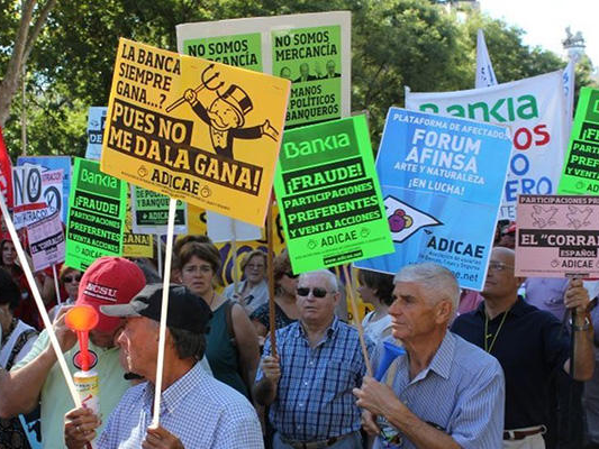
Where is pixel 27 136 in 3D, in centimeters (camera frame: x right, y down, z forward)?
(-859, -279, 3340)

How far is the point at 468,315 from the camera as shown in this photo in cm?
595

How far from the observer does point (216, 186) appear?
4042mm

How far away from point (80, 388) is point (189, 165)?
0.98 meters

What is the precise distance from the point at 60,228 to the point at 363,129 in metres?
4.40

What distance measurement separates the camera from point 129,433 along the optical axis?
3.69 meters

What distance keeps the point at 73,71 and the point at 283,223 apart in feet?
79.6

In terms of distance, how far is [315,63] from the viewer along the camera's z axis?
684cm

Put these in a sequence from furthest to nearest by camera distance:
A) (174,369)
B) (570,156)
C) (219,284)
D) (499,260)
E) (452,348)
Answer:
(219,284)
(570,156)
(499,260)
(452,348)
(174,369)

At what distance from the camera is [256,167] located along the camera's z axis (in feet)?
13.2

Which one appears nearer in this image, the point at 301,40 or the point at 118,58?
the point at 118,58

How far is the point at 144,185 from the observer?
407 cm

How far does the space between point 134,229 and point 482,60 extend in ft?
21.4

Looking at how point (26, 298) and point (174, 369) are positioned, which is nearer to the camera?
point (174, 369)

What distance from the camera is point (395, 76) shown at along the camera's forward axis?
4181cm

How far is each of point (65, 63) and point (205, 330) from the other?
1014 inches

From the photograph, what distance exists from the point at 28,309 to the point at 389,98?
34141mm

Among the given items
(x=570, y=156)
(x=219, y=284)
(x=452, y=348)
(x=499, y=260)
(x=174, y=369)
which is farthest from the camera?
(x=219, y=284)

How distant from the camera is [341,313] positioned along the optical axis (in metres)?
8.22

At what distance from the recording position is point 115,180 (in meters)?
7.68

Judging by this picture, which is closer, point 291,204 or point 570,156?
point 291,204

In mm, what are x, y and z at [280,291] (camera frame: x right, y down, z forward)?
(-132, 462, 7355)

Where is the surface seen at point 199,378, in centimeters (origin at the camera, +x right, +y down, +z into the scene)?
(-34, 53, 362)
